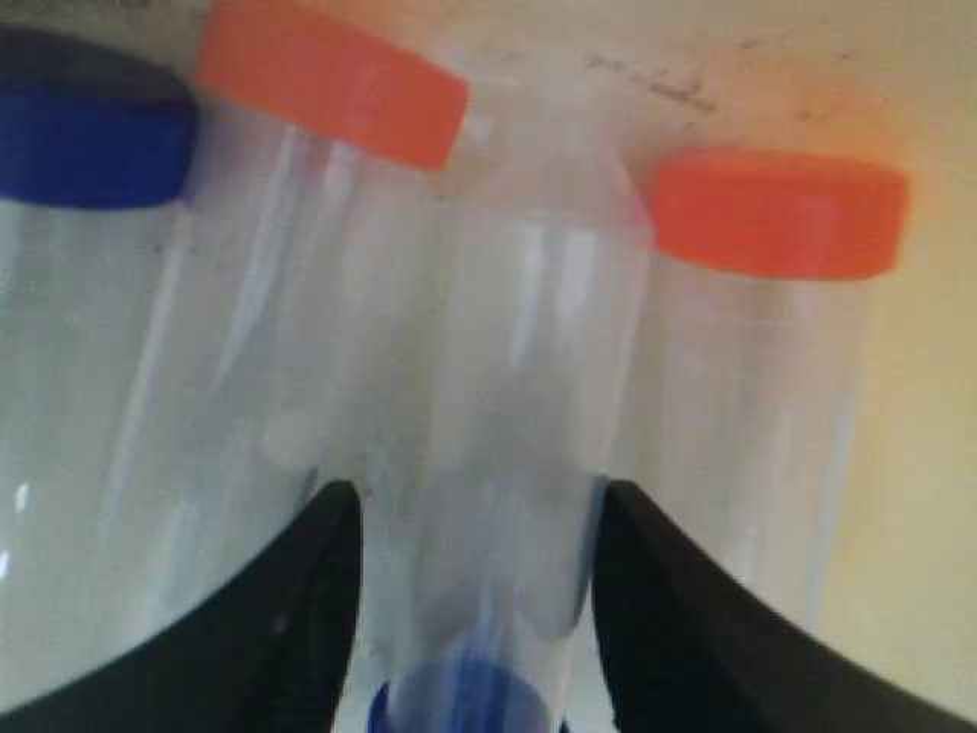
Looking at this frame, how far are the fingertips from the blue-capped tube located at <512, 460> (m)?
0.015

